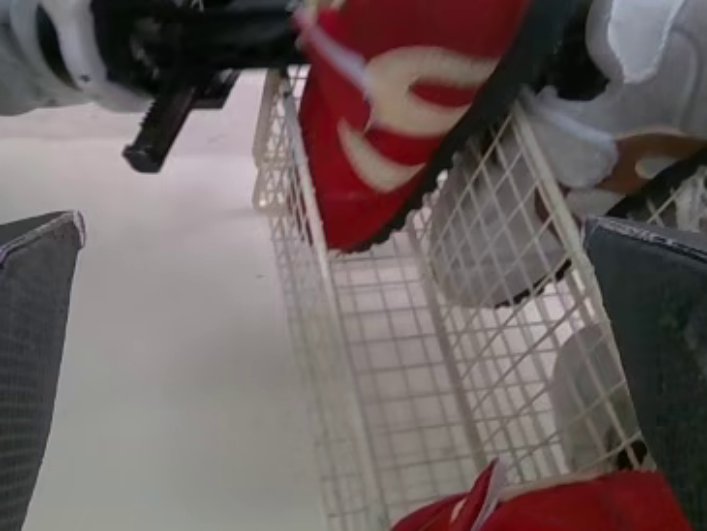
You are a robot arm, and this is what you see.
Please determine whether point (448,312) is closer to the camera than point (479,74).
no
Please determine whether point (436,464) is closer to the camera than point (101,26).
no
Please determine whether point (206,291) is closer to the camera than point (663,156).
no
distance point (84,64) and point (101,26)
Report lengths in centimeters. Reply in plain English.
They're about 1.7 cm apart.
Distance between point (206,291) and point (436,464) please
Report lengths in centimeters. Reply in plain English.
About 12.6 cm.
